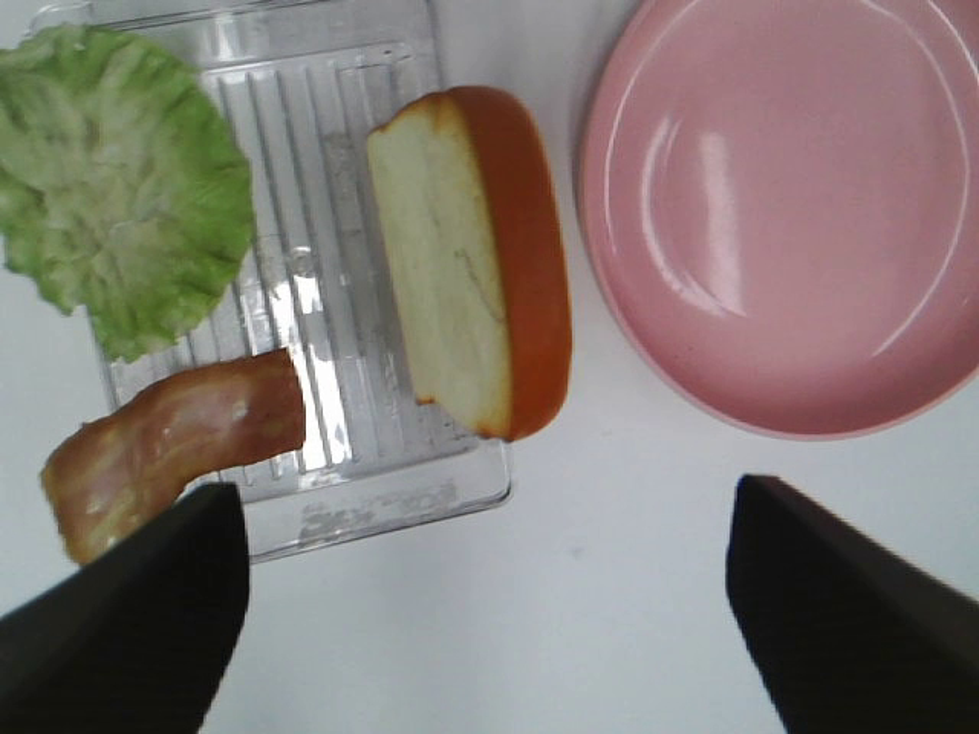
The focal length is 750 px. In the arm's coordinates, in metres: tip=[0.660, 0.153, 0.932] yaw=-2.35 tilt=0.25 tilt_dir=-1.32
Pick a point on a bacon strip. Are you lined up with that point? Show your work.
Bacon strip: at (225, 413)
Spot straight below the gripper: (421, 357)
Error right in the image ≈ -0.077 m
Error up in the image ≈ -0.029 m
Image right, in the arm's axes = (cos(yaw), sin(yaw)) = (cos(-2.35), sin(-2.35)) = (-0.703, -0.711)
Image up, in the arm's axes = (-sin(yaw), cos(yaw)) = (0.711, -0.703)
Move = error right × image right + error up × image up = -0.077 × (-0.703, -0.711) + (-0.029) × (0.711, -0.703) = (0.034, 0.075) m
Target = tip + move = (0.660, 0.153) + (0.034, 0.075) = (0.694, 0.228) m
Length of the move = √(0.034² + 0.075²) = 0.082 m
Lined up (within 0.02 m)? 0.082 ≥ 0.02, so no
